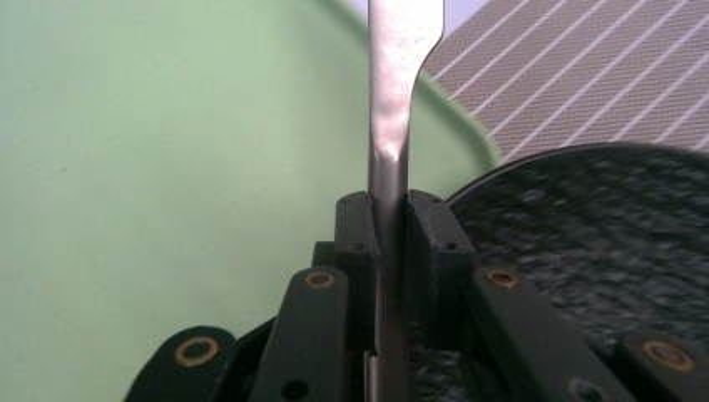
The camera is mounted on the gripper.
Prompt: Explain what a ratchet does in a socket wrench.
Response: It lets the handle swing back freely while turning the fastener in only one direction.

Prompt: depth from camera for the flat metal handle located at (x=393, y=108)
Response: 99 millimetres.

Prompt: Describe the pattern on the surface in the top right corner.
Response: It has pale diagonal lines running across a finely woven greyish-brown background.

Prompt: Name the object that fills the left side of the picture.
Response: A light green tray or board

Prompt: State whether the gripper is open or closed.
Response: Closed on a metal utensil

